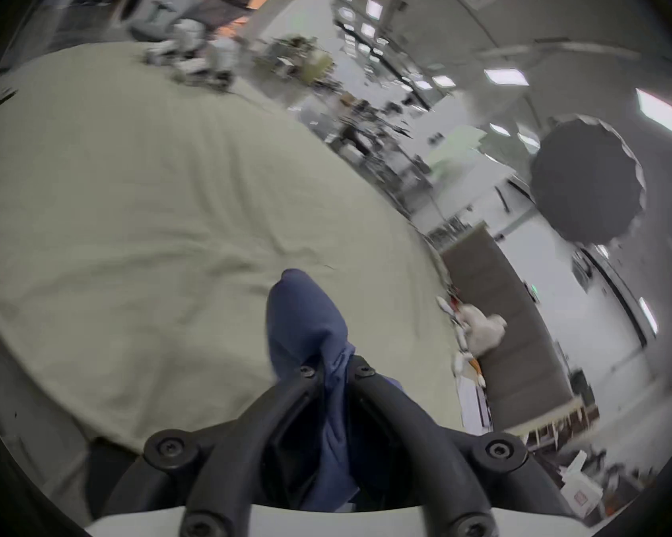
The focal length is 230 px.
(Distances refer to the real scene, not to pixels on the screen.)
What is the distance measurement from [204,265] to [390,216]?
905 mm

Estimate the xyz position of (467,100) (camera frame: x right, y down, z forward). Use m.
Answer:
(3.393, -4.289, 4.049)

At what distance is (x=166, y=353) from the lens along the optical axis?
0.168 meters

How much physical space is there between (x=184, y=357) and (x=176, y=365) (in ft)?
0.041

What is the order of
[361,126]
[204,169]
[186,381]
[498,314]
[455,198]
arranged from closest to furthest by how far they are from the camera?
[186,381] → [204,169] → [498,314] → [455,198] → [361,126]

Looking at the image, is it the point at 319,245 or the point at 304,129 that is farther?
the point at 304,129

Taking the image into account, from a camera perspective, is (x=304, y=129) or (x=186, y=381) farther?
(x=304, y=129)

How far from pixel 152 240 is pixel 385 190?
3978mm

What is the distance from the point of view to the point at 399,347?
1.532 feet

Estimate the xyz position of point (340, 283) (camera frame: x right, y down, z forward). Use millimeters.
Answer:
(9, 30, 440)

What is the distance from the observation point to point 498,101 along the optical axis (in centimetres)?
379.4

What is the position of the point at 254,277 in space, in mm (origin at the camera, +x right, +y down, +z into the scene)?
(-112, 13, 299)

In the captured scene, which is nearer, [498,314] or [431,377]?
[431,377]

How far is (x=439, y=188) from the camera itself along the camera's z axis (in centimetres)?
340.5

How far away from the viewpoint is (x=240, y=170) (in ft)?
1.308

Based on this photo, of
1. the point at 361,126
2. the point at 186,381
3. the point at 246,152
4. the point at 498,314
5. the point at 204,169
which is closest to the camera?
the point at 186,381

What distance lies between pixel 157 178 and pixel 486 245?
141.1 cm

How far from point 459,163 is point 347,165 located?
11.178 feet

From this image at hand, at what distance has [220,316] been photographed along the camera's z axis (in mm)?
234

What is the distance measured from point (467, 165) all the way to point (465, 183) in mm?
532

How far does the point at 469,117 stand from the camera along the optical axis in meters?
4.289

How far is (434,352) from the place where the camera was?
0.579 meters

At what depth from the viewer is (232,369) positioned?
211 mm
